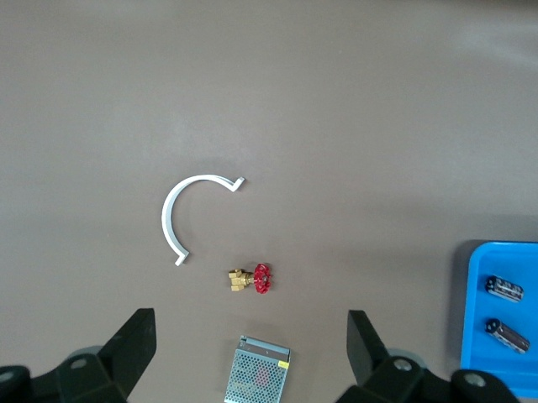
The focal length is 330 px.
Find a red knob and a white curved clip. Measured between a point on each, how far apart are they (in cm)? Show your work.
Red knob: at (262, 272), depth ≈ 56.6 cm
White curved clip: at (232, 186), depth ≈ 56.9 cm
Difference across the image ≈ 15.8 cm
Depth difference = 56.9 - 56.6 = 0.3 cm
Straight-line distance = sqrt(difference across the image^2 + depth difference^2) = sqrt(15.8^2 + 0.3^2) = 15.8 cm
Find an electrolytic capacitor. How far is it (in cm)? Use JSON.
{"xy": [498, 285], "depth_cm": 53.6}
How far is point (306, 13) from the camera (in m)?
0.55
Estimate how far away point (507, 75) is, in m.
0.53
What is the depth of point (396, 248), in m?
0.57
